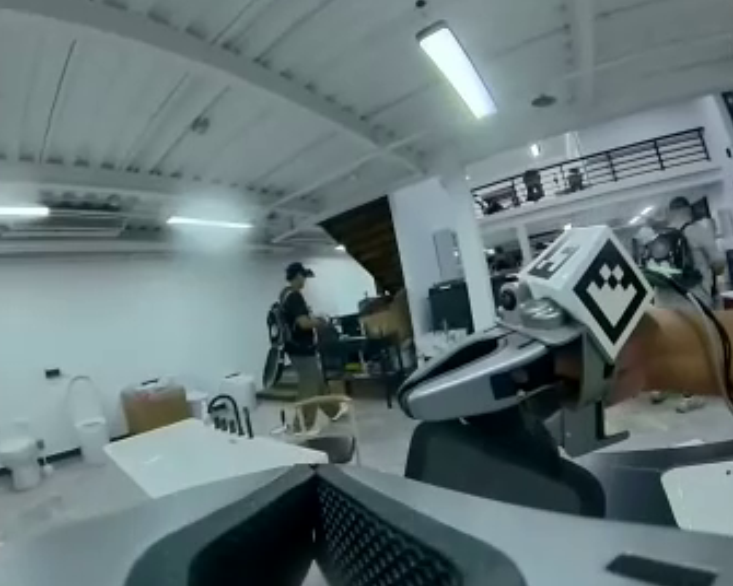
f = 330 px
Question: Out of the spot at <419, 462> and the spot at <44, 121>, which is closer in?
Answer: spot at <419, 462>

Question: If you measured straight from the spot at <77, 116> to the spot at <180, 469> with a ruler, what would you get? In centimetres, please. Number only.
Answer: 268

Question: Camera-to-spot at <77, 116> range? In centimetres, please. Number only.
Answer: 180

Question: Work out how far the spot at <180, 469> is from the camera's viewpoint. In centimetres, please. Number only.
Answer: 126

Question: What distance separates the spot at <419, 462> from the spot at <390, 79>? In centimetres, please. Number only.
Answer: 267

Question: Is the spot at <348, 95> farther from the camera than the spot at <443, 243>, or is it the other way around?
Answer: spot at <443, 243>

Question: Please tell me the depth of the spot at <390, 79> as seen from the camera. In centimetres, please. Number only.
Answer: 241

